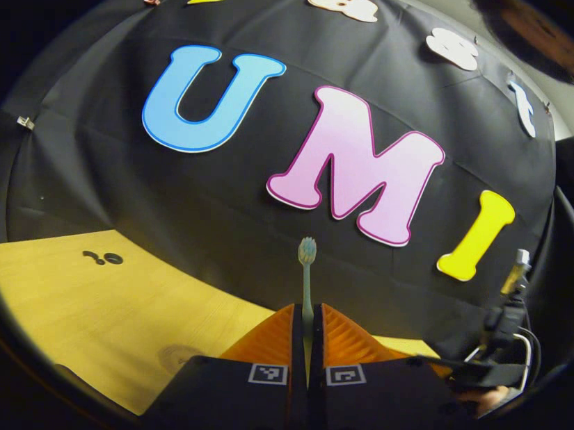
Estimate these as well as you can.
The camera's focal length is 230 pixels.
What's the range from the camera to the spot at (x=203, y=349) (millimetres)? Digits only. 310
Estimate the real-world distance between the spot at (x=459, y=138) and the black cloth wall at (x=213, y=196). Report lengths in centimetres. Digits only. 65.4
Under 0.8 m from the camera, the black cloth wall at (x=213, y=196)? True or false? true
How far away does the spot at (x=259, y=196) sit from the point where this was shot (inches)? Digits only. 18.8
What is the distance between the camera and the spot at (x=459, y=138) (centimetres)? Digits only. 43.1
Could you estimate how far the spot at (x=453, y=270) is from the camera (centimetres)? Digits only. 48.8
